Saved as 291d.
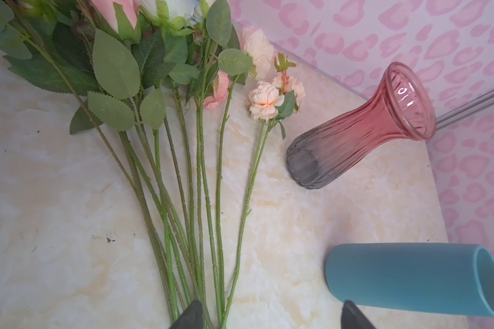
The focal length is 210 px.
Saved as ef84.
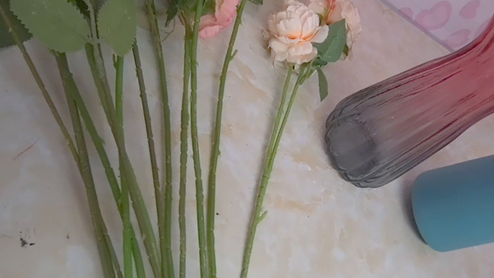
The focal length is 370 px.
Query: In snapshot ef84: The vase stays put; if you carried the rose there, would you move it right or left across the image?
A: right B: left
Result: A
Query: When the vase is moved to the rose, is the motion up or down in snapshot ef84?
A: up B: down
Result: A
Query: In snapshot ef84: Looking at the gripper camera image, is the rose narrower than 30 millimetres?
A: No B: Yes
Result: A
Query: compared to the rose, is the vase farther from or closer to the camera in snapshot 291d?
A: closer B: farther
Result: A
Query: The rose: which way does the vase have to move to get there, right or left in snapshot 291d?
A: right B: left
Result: B
